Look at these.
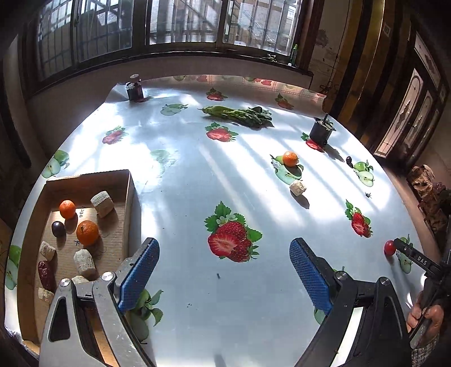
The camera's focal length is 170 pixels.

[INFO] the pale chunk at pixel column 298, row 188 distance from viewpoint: 0.276 m
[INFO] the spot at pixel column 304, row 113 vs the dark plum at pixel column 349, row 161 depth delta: 0.192 m
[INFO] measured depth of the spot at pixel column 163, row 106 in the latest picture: 0.470 m
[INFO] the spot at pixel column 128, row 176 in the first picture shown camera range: 0.237 m
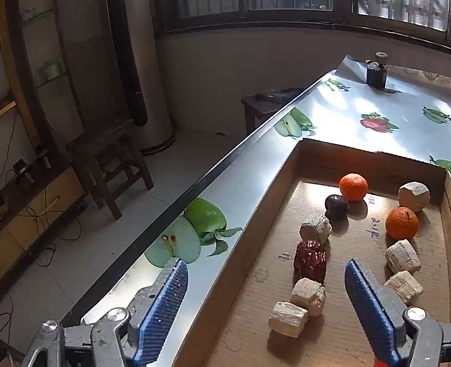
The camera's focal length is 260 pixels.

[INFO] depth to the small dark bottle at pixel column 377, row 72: 0.540 m
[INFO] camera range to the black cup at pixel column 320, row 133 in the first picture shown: 0.411 m
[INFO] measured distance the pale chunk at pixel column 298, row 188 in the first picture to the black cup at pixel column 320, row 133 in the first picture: 0.249 m
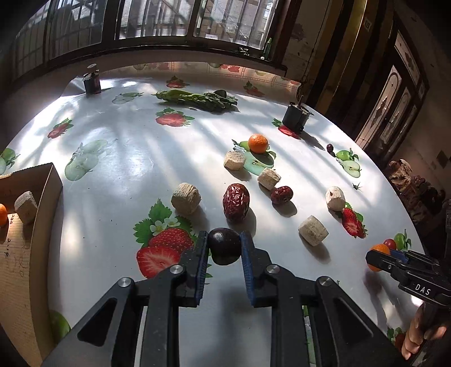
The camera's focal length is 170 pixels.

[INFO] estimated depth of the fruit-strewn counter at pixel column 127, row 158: 0.208 m
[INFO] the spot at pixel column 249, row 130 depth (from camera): 0.326 m
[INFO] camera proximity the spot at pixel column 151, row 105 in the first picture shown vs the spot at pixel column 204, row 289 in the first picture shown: the spot at pixel column 204, row 289 in the first picture shown
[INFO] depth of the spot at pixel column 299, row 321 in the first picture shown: 0.155 m
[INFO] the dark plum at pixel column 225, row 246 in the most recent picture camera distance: 0.111 m
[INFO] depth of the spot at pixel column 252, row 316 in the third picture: 0.119 m
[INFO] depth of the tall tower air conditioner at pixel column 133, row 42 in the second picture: 1.465 m
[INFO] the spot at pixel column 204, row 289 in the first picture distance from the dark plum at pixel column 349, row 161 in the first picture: 0.472 m
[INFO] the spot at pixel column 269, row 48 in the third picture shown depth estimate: 0.964 m
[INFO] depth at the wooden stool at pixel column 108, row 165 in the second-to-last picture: 1.754 m
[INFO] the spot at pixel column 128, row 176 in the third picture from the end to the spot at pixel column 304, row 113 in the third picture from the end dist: 0.640 m
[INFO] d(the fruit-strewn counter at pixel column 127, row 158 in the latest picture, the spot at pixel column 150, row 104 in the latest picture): 0.198 m
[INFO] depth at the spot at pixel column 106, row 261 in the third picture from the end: 0.173 m
